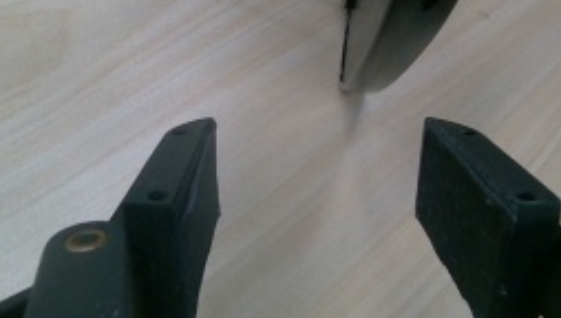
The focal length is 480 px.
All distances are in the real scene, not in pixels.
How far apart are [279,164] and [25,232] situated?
88mm

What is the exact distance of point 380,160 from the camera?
19.1 cm

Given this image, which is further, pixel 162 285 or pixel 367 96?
pixel 367 96

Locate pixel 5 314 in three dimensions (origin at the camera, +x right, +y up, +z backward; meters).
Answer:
(-0.037, -0.021, -0.065)

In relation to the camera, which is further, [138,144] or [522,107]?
[522,107]

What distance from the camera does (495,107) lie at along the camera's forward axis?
0.712ft

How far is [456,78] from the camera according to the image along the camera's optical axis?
0.717 feet

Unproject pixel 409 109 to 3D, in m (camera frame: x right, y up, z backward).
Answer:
(0.055, 0.021, -0.205)

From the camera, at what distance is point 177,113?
0.179 meters

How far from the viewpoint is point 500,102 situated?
0.719 feet

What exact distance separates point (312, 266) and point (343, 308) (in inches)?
0.66

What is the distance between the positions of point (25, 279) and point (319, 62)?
0.443 ft

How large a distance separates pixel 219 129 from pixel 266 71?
0.034m

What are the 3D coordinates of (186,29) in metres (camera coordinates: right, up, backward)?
(-0.039, 0.054, -0.195)

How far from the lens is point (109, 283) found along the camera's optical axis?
0.062 meters

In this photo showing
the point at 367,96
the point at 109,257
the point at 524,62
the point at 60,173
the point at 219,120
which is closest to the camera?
the point at 109,257

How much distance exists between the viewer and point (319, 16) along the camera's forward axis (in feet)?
0.704

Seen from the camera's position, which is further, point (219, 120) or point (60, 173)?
point (219, 120)

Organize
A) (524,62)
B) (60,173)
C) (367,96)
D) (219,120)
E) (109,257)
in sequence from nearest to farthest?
1. (109,257)
2. (60,173)
3. (219,120)
4. (367,96)
5. (524,62)

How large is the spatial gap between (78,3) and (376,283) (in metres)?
0.158

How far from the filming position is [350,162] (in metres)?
0.188

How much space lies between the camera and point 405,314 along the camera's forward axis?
0.553 feet
